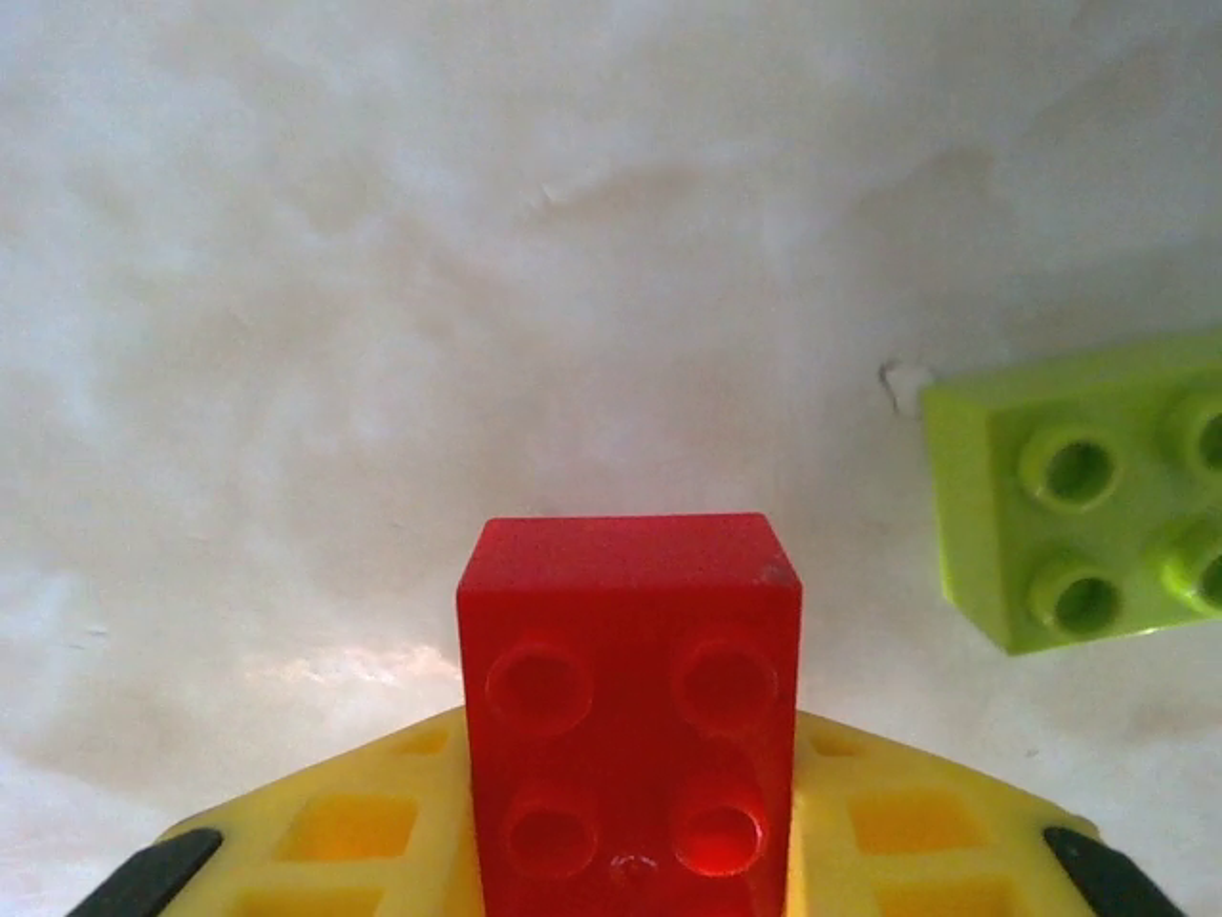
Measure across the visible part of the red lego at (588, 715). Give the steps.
Real size ≈ 3.1 cm
Edge pixels: (466, 715), (793, 715)
Size in pixels = 793 − 466 = 327 px
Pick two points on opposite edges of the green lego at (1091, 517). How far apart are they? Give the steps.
Real size ≈ 3.4 cm
Edge pixels: (1067, 358), (1109, 634)
Size in pixels = √((1109 − 1067)² + (634 − 358)²) = 279 px
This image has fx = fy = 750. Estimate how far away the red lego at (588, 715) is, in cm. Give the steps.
Distance = focal length × real size / size in pixels = 750 × 3.1 / 327 = 7.1 cm
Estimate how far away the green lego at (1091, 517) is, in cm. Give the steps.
Distance = focal length × real size / size in pixels = 750 × 3.4 / 279 = 9.1 cm
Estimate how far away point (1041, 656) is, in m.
0.111
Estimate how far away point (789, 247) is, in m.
0.097
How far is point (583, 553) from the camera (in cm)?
7.7
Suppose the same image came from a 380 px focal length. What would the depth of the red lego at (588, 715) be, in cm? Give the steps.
Distance = focal length × real size / size in pixels = 380 × 3.1 / 327 = 3.6 cm
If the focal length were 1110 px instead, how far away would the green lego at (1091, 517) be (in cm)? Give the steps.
Distance = focal length × real size / size in pixels = 1110 × 3.4 / 279 = 13.5 cm
